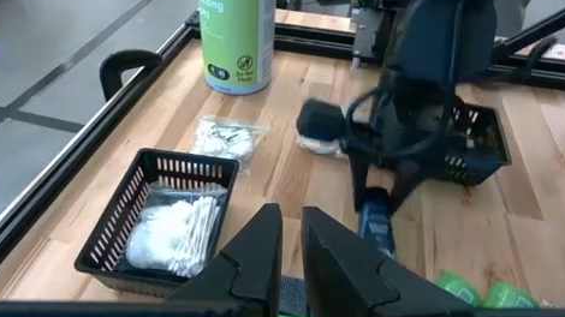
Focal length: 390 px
I want to know how far the surface at (527,221) is from the camera.
Answer:
45.3 centimeters
I want to know how far the surface at (16,238) is from the camera.
Answer:
38.2 centimeters
I want to know how far the surface at (154,131) is from the camera.
Answer:
53.0 centimeters
I want to know how far the surface at (428,238) is from the camera.
Answer:
42.8 centimeters
I want to know how far the surface at (334,265) is from the camera.
Answer:
7.3 centimeters
I want to know how far the surface at (398,112) is from the camera.
Answer:
33.0 centimeters
What is the distance between the camera and the surface at (49,119)?
Answer:
193.0 centimeters
